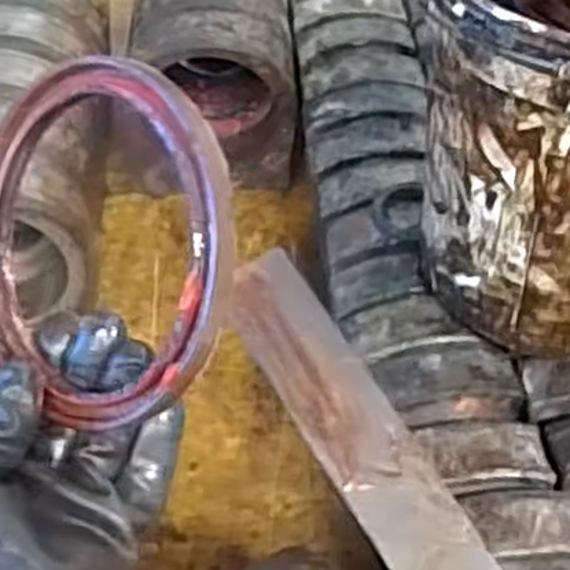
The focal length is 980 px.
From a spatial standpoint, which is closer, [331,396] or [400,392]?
[331,396]

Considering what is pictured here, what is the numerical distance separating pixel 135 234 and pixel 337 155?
0.335 meters

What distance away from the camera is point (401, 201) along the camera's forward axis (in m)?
1.048

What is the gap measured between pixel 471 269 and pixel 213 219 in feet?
1.716

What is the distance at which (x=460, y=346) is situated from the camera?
922 mm

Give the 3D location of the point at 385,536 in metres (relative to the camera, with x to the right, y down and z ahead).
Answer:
(0.038, 0.096, 0.373)

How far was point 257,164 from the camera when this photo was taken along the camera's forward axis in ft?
4.403

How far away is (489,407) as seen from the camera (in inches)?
35.15

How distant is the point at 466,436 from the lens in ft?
2.784

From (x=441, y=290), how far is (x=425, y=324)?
0.038 metres

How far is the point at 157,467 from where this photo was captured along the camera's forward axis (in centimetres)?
45.0

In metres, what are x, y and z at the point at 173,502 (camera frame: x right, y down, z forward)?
(-0.115, 0.226, 1.026)

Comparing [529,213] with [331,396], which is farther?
[529,213]

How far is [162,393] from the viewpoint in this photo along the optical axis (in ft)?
1.302

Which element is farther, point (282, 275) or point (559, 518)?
point (559, 518)

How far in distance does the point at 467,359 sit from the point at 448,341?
0.028 metres

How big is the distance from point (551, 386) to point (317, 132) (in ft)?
1.451

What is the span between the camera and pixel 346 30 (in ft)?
4.206

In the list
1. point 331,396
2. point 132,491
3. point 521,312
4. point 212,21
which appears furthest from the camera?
point 212,21

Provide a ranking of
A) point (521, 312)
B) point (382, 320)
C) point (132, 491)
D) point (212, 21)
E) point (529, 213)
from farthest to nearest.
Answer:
point (212, 21), point (382, 320), point (521, 312), point (529, 213), point (132, 491)

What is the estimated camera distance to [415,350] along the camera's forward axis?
920 millimetres

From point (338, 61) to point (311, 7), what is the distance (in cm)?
14.5

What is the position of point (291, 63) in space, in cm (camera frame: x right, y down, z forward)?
(0.9, -28.6, 127.2)
